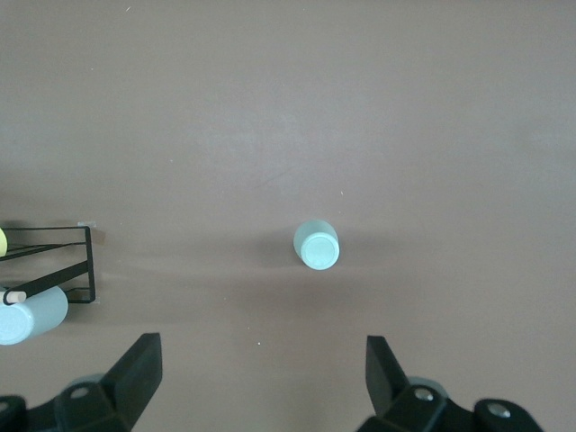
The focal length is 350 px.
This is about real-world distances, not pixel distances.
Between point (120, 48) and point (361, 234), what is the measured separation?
1.623ft

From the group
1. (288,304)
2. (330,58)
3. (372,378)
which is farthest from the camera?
(288,304)

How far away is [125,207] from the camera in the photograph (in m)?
0.580

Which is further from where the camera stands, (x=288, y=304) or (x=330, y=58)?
(x=288, y=304)

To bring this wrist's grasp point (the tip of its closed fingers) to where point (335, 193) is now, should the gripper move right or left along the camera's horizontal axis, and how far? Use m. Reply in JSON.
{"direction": "right", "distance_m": 0.085}

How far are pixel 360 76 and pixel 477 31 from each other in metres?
0.200

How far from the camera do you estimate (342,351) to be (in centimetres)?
61.0

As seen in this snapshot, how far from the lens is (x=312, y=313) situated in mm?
602

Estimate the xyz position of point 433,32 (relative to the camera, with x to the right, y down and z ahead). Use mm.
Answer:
(229, -296, 553)

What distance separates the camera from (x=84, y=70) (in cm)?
55.6

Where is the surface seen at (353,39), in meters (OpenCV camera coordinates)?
(0.101, -0.285, 0.553)

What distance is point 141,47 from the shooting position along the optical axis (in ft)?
1.812

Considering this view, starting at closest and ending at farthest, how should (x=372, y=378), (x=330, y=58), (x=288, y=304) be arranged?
(x=372, y=378), (x=330, y=58), (x=288, y=304)

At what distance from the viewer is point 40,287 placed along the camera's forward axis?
1.516 ft

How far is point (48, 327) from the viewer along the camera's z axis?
48.3 cm

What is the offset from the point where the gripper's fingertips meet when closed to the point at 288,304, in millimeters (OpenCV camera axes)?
(8, 91, 436)

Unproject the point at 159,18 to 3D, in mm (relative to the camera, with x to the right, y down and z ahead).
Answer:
(-207, -316, 548)

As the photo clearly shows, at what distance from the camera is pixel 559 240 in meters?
0.590

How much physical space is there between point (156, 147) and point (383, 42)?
40.5 cm

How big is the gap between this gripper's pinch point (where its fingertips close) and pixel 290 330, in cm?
46.2

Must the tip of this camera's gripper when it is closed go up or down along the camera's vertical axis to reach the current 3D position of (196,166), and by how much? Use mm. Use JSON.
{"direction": "up", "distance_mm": 144}

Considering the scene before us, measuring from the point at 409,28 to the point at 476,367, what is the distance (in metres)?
0.591

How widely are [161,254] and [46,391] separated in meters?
0.327

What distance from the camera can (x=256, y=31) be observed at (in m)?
0.551

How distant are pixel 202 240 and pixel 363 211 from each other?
275 mm

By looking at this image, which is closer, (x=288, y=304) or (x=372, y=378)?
(x=372, y=378)

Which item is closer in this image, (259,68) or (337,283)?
(259,68)
